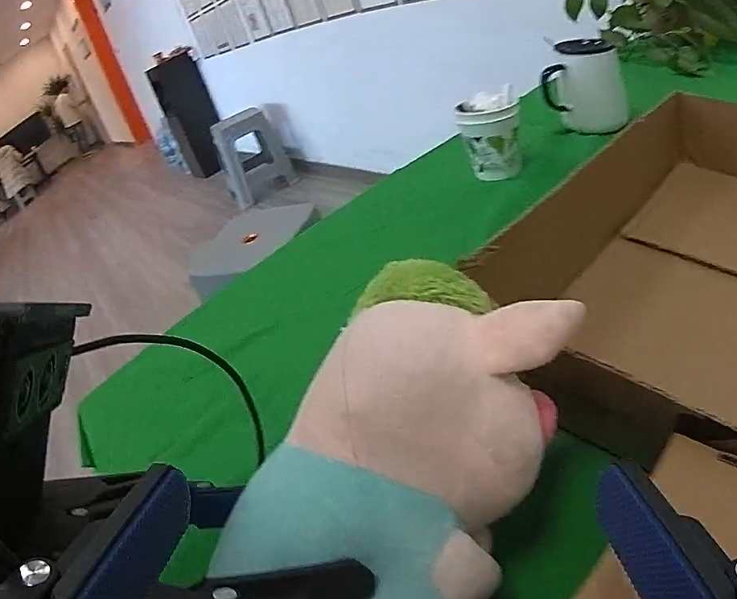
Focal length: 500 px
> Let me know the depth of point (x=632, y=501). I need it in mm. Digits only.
88
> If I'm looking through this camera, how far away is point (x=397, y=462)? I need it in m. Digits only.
0.157
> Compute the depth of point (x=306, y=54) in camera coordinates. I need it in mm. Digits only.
2403
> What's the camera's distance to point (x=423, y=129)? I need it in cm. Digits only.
210.3
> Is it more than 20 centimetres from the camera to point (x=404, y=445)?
No
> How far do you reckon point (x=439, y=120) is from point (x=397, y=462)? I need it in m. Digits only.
2.033
